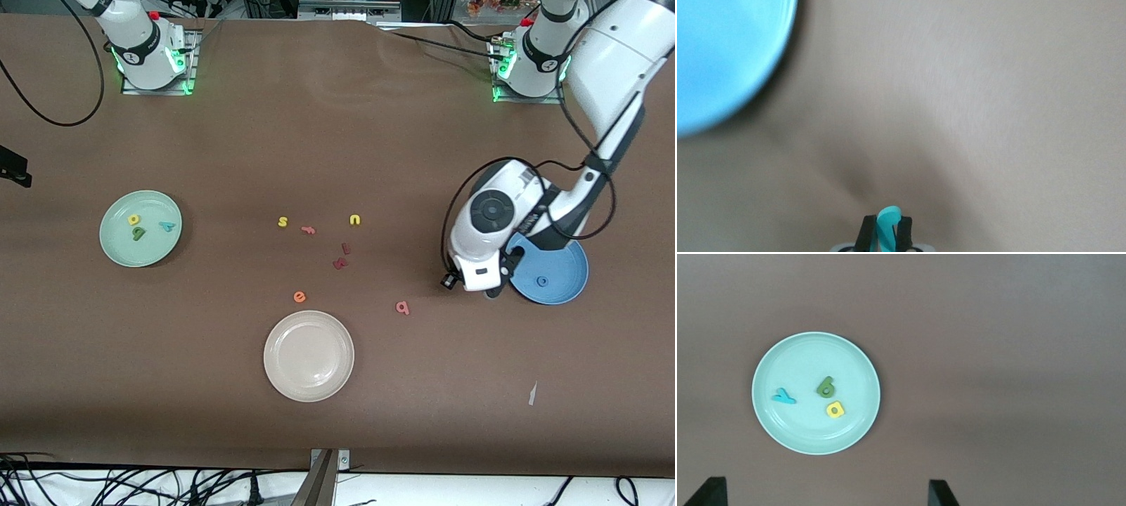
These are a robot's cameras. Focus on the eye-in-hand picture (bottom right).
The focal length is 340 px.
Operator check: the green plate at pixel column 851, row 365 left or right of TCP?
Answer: right
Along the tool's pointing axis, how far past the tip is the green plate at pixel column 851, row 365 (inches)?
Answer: 14.9 in
